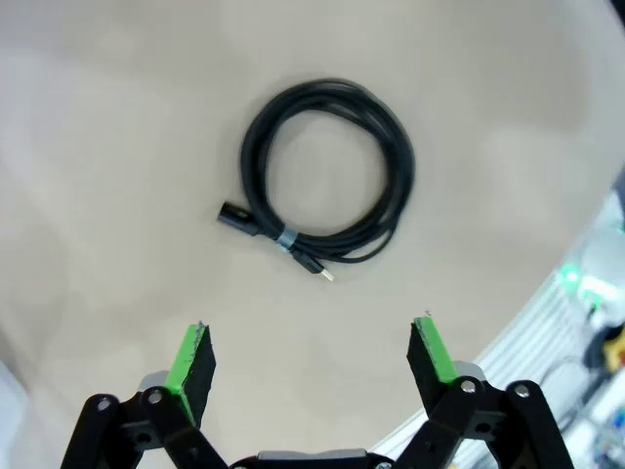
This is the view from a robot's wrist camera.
**What's the distance from my viewpoint to the surface at column 305, row 136? I need it in centimetres.**
26.3 centimeters

**How far is the surface at column 47, row 402 from the coil at column 398, row 176? I need it in centimetres.**
38.8 centimeters

**Estimate how far from the lens the coil at column 398, row 176 is. I need it in centimetres.**
27.0 centimeters

**Report the depth value at the surface at column 78, row 221. I need it in centimetres.**
23.7 centimeters

**Between the surface at column 47, row 402 and the surface at column 66, row 41, which is nearer the lens?**
The surface at column 66, row 41

**What's the camera's distance to the surface at column 129, row 191? I need it in centimetres.**
24.2 centimeters

